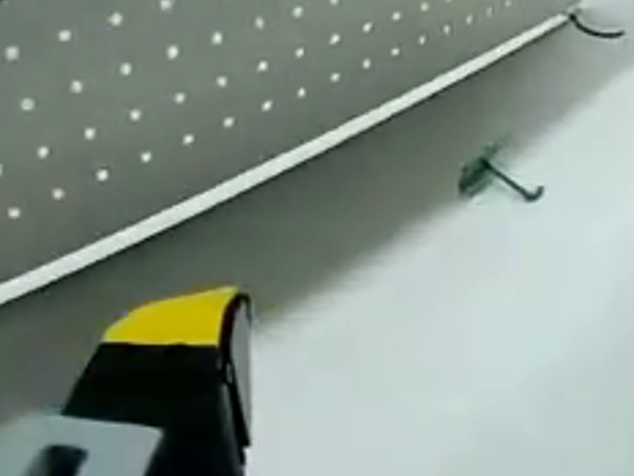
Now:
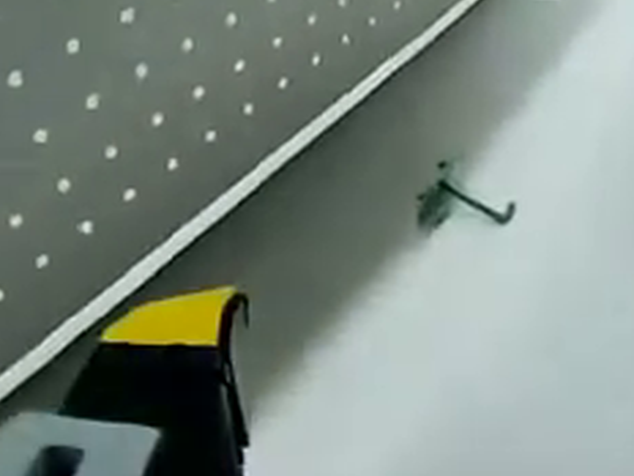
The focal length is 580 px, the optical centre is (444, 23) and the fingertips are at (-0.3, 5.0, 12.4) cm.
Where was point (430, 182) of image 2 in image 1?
[474, 158]
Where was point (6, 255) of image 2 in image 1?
[71, 163]
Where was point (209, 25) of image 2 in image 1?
[280, 11]
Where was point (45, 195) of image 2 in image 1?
[117, 120]
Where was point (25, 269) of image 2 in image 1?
[87, 179]
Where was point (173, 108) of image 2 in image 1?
[239, 74]
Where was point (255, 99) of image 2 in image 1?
[309, 85]
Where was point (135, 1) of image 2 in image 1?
out of view
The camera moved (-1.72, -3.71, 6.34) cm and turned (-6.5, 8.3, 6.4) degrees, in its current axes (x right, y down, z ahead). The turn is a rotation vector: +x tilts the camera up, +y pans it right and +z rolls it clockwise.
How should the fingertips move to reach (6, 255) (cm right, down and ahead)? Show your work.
Match in image 1: (71, 163)
Lens distortion: too large to triangulate
Depth by eye ≈ 16.3 cm
Right of the camera ≈ -17.0 cm
Down from the camera ≈ 9.0 cm
From the fingertips = (right, down, depth) - fingertips = (-17.0, 9.0, 16.3) - (-0.3, 5.0, 12.4) = (-16.7, 4.0, 3.9) cm
Would closing now pinch that exact spot? no
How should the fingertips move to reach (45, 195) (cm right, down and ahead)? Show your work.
Match in image 1: (117, 120)
Lens distortion: too large to triangulate
Depth by eye ≈ 17.8 cm
Right of the camera ≈ -15.5 cm
Down from the camera ≈ 6.6 cm
From the fingertips = (right, down, depth) - fingertips = (-15.5, 6.6, 17.8) - (-0.3, 5.0, 12.4) = (-15.2, 1.6, 5.4) cm
Would closing now pinch that exact spot? no
